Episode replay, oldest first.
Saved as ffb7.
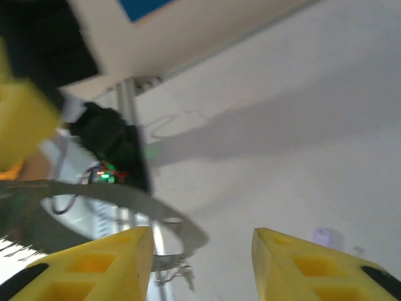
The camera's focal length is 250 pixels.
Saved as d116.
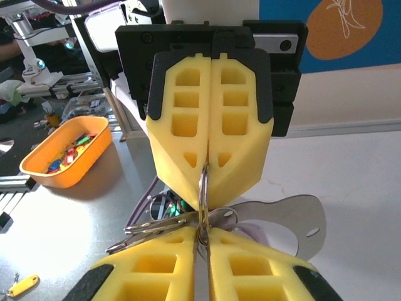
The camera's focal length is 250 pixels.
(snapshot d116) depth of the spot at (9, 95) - 274 centimetres.
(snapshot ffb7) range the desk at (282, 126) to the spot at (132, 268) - 42 centimetres.
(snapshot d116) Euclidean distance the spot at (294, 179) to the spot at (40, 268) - 56 centimetres.
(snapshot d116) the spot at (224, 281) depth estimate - 6 centimetres.
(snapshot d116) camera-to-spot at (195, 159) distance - 9 centimetres.
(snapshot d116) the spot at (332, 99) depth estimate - 69 centimetres.
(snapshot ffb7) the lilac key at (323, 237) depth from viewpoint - 32 centimetres.
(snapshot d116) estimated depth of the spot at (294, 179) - 55 centimetres.
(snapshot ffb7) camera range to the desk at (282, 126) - 44 centimetres.
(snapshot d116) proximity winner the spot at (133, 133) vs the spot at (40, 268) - The spot at (40, 268).
